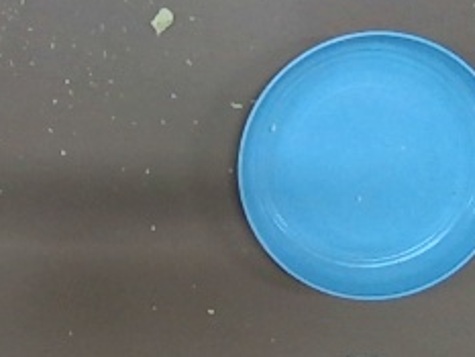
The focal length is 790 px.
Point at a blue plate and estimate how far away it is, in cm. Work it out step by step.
Pixel: (376, 143)
Opposite edges: (375, 33), (375, 298)
Size in pixels = 298 - 33 = 265 px
Physical size ~ 19.7 cm
Distance = focal length * physical size / size in pixels = 790 * 19.7 / 265 = 58.7 cm
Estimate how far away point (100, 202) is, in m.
0.601
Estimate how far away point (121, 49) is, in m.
0.588
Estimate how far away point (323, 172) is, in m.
0.590
